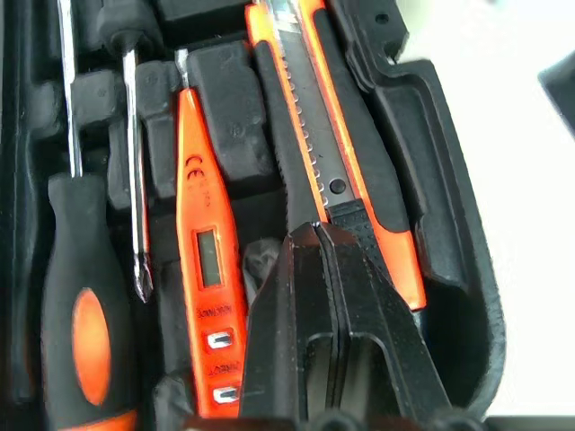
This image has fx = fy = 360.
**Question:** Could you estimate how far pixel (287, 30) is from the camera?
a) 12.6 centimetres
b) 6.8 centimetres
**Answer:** a)

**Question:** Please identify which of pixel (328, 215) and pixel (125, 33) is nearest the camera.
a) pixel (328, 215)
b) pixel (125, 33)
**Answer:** a)

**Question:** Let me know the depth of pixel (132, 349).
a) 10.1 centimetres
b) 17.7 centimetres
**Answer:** a)

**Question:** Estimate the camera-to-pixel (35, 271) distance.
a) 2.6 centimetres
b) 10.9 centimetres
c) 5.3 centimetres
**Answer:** b)

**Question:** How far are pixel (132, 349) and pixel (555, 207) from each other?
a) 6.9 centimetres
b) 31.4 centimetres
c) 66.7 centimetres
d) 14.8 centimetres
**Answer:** d)

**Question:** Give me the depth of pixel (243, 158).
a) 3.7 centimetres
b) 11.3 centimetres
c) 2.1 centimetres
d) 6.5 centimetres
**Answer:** b)

